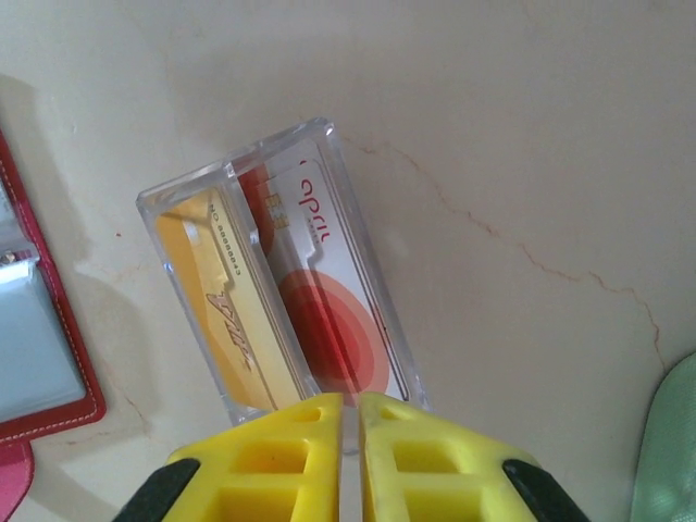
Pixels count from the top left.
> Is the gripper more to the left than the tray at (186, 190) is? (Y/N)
N
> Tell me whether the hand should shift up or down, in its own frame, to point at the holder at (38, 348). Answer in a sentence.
In the gripper's frame, pointing straight at the holder at (38, 348) requires the gripper to move down.
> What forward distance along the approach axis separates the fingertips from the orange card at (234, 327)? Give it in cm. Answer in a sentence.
Depth-wise, along the approach, the orange card at (234, 327) lies in front of the fingers by 6.2 cm.
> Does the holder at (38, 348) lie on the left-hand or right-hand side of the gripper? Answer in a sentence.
The holder at (38, 348) lies to the gripper's left.
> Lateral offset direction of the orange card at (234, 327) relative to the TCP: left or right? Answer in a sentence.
With respect to the fingers, the orange card at (234, 327) is located on the left.
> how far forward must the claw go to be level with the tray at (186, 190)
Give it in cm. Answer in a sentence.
Looking down the gripper's axis, the fingertips are behind the tray at (186, 190) by 7.1 cm.
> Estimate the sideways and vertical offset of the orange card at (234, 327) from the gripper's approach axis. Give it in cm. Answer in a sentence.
In the gripper's frame, pointing the fingers straight at the orange card at (234, 327) calls for a shift of 4.4 cm left and 2.2 cm down.
